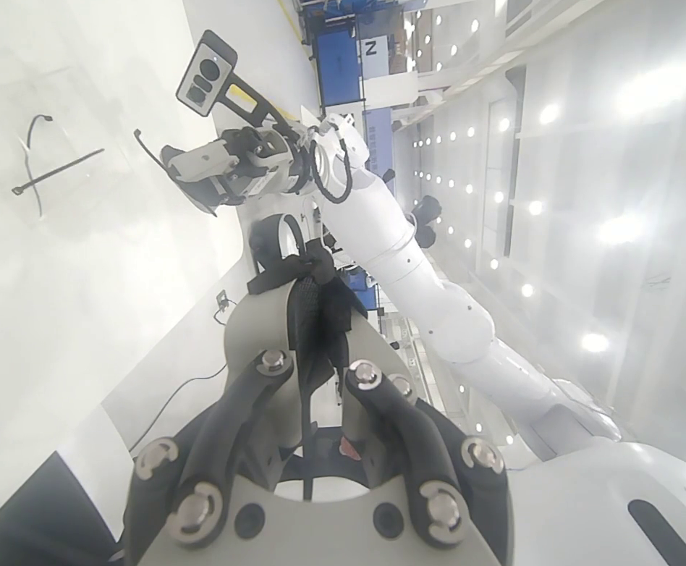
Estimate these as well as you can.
The surface at <652, 226> lies at a distance from the surface at <99, 21> of about 5150 mm.
The distance between the camera and the surface at <15, 472> comes out to 226 mm.
The surface at <161, 111> sits 444 mm from the camera.
As far as I can tell, the surface at <214, 266> is 564 mm from the camera.
The picture puts the surface at <99, 21> at a depth of 344 mm.
Looking through the camera, the surface at <238, 522> is about 58 mm away.
Measured from the camera, the surface at <219, 78> is 307 mm away.
